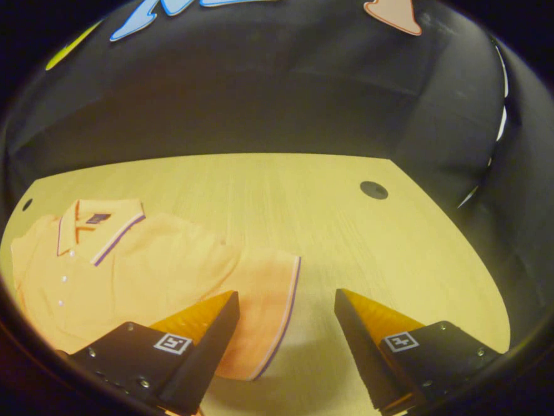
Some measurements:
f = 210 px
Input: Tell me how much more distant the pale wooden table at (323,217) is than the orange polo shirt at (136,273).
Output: 3in behind.
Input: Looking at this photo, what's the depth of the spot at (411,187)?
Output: Looks like 12in.
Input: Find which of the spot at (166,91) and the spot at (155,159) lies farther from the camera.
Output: The spot at (155,159) is the farther one.
